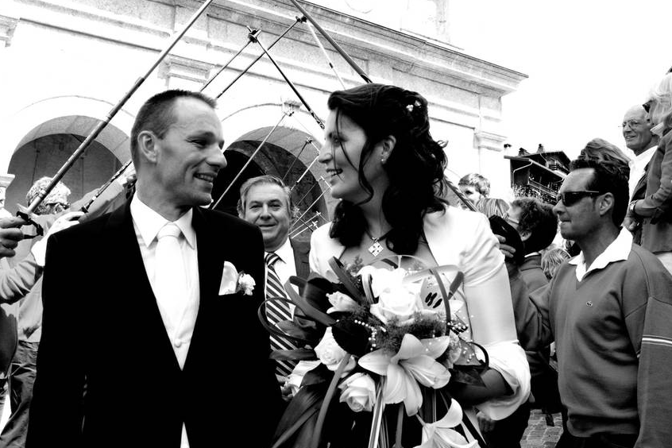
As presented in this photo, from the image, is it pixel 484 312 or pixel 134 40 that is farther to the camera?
pixel 134 40

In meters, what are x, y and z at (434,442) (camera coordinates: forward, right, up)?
(2.29, 0.31, -0.69)

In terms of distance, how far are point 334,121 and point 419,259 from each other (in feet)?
2.39

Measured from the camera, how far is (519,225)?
214 inches

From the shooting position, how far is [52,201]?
7817mm

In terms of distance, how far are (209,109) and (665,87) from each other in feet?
12.4

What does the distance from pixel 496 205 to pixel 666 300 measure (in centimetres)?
237

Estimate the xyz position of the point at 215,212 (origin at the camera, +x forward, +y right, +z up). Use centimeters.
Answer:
(319, -54, 5)

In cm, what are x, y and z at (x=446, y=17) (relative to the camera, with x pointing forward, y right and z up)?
(1697, 263, 489)

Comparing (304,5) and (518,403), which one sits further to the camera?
(304,5)

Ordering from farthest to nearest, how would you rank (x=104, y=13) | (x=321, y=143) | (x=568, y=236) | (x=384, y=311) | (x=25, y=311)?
(x=321, y=143)
(x=104, y=13)
(x=25, y=311)
(x=568, y=236)
(x=384, y=311)

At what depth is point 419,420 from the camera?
2.35m

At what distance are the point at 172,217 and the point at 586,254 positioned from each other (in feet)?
7.64

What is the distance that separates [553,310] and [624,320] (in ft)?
2.27

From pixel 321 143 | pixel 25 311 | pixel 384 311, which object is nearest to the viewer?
pixel 384 311

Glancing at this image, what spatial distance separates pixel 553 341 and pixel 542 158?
3685 centimetres

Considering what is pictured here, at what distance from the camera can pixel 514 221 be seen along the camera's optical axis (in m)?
5.45

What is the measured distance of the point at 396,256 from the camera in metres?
2.64

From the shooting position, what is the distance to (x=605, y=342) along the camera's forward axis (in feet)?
11.6

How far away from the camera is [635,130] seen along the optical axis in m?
5.86

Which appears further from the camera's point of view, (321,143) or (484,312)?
(321,143)

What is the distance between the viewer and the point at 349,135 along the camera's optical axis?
280cm

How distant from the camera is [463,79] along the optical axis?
16.3 meters
